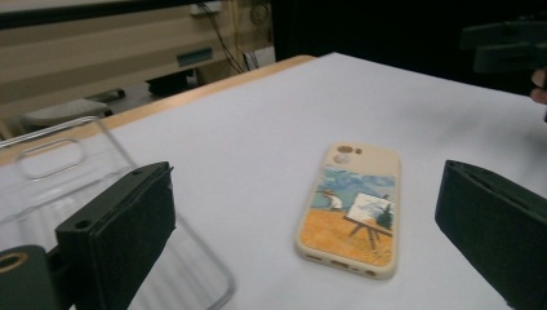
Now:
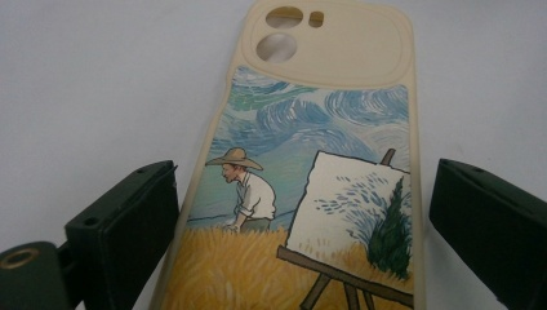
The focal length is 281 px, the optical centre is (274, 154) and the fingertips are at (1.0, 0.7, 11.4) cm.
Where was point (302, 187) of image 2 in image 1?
[352, 201]
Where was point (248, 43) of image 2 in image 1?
[330, 157]
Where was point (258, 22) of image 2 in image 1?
[333, 150]
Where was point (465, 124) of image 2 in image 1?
[423, 195]
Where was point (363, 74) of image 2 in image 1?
[377, 171]
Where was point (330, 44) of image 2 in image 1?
[364, 160]
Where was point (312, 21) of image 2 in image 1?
[357, 151]
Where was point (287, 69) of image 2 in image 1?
[346, 166]
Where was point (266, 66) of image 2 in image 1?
[338, 165]
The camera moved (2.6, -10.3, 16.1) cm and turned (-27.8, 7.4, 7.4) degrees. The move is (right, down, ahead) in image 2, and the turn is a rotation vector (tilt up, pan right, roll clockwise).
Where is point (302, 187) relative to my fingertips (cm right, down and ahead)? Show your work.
Same point in image 1: (352, 201)
Lens distortion: small
Without the rotation = (352, 201) rotated by (27.8, -7.4, -7.4) degrees = (313, 53)
Parallax in y = 53 - 187 = -134 px
Pixels from centre = 53 - 154 = -101 px
Depth = (focal length × move down - pixels from centre × move ahead) / parallax = (281 × (-10.3) - (-101) × 16.1) / (-134) = (-2894.3 - (-1626.1)) / (-134) = -1268.2 / (-134) = 9.5 cm
Right of the camera = (x - centre x) × depth / focal length = (302 - 274) × 9.5 / 281 = 0.9 cm
Down from the camera = (y - centre y) × depth / focal length = (187 - 154) × 9.5 / 281 = 1.1 cm
From the fingertips = (right, down, depth) - fingertips = (0.9, 1.1, 9.5) - (1.0, 0.7, 11.4) = (-0.1, 0.4, -1.9) cm
Between the fingers? yes
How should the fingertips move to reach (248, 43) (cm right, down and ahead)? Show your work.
Same point in image 1: (330, 157)
Lens distortion: small
Without the rotation = (330, 157) rotated by (27.8, -7.4, -7.4) degrees = (287, 5)
Parallax in x = 287 - 248 = 39 px
Pixels from centre = 287 - 274 = 13 px
Depth = (focal length × move right - pixels from centre × move ahead) / parallax = (281 × 2.6 - 13 × 16.1) / 39 = (730.6 - 209.3) / 39 = 521.3 / 39 = 13.4 cm
Right of the camera = (x - centre x) × depth / focal length = (248 - 274) × 13.4 / 281 = -1.2 cm
Down from the camera = (y - centre y) × depth / focal length = (43 - 154) × 13.4 / 281 = -5.3 cm
From the fingertips = (right, down, depth) - fingertips = (-1.2, -5.3, 13.4) - (1.0, 0.7, 11.4) = (-2.2, -6.0, 2.0) cm
Between the fingers? no
